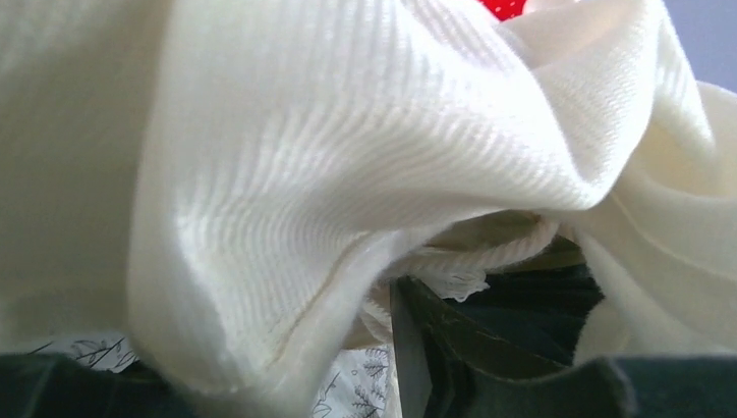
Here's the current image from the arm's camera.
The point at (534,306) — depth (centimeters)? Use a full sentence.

From the viewpoint of this photo, the point at (534,306) is 13.2 centimeters away.

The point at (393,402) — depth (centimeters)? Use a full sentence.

From the viewpoint of this photo, the point at (393,402) is 22.9 centimeters away.

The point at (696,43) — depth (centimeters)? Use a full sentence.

From the viewpoint of this photo, the point at (696,43) is 50.0 centimeters away.

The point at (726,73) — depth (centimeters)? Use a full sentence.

From the viewpoint of this photo, the point at (726,73) is 49.6 centimeters away.

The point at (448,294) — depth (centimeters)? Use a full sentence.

From the viewpoint of this photo, the point at (448,294) is 14.0 centimeters away.

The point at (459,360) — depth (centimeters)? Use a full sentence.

From the viewpoint of this photo, the point at (459,360) is 7.1 centimeters away.

